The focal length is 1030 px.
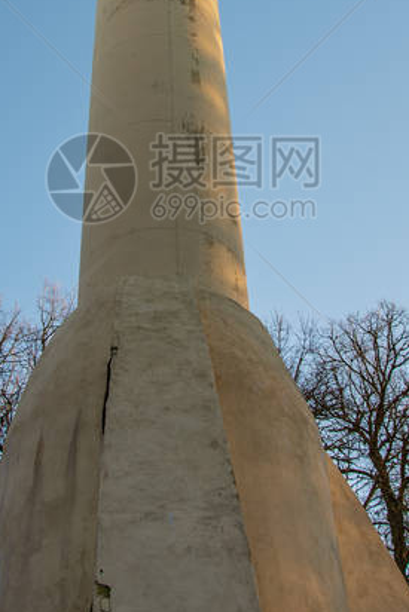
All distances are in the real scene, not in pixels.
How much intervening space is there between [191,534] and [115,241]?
2.85 metres

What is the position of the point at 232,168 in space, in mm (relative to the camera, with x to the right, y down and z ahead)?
(215, -1051, 7791)

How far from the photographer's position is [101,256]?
7.18 m

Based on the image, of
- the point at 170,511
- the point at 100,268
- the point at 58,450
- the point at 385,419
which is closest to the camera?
the point at 170,511

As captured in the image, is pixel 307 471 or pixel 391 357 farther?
pixel 391 357

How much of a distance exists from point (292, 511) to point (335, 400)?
1296 centimetres

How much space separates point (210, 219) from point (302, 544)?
8.34ft

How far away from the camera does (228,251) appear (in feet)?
23.8

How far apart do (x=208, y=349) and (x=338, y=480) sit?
5.93ft

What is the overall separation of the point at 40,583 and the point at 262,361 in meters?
1.85

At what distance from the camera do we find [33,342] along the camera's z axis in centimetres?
1947

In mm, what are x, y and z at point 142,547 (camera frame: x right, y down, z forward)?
(-275, 1043, 4664)

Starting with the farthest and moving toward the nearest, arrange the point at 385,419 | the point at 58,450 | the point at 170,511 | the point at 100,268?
the point at 385,419 > the point at 100,268 > the point at 58,450 > the point at 170,511

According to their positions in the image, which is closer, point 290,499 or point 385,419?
point 290,499

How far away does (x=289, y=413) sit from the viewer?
20.1 ft

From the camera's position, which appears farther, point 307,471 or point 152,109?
point 152,109

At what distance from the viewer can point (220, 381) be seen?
19.7 ft

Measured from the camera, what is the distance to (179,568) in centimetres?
461

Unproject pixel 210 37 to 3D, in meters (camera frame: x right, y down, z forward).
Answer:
(0.05, -2.25, 8.44)

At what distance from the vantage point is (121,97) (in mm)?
7833

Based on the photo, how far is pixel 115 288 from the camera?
6.46m

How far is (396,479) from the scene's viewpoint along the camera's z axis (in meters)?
18.0

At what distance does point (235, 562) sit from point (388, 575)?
105 inches
